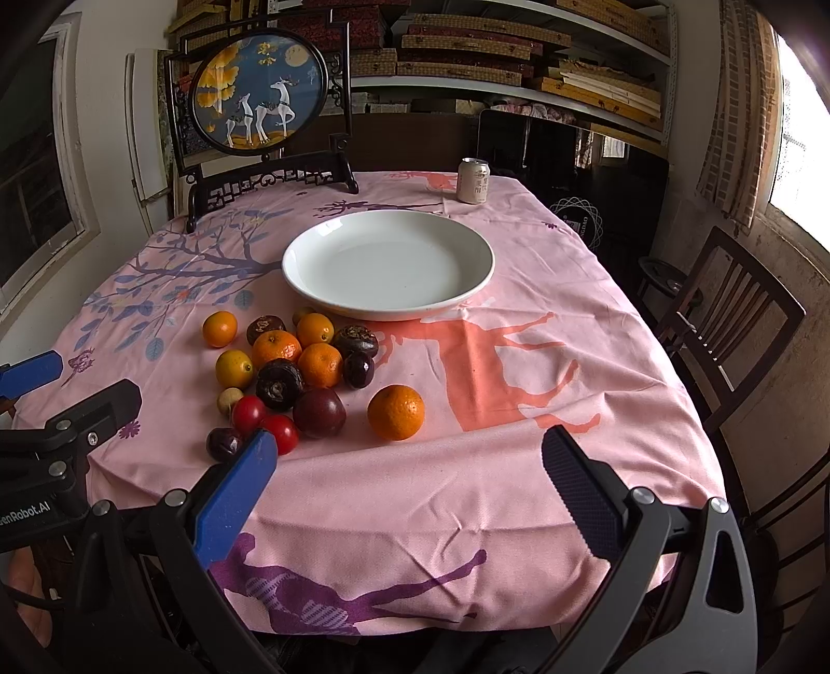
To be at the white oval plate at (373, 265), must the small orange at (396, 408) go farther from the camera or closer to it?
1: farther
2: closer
1
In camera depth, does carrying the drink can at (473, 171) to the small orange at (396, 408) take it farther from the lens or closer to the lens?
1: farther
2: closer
2
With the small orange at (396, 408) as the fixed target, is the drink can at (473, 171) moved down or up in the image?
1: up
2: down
2
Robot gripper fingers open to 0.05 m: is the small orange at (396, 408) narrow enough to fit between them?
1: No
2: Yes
2
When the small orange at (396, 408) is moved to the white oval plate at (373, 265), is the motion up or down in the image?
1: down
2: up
2
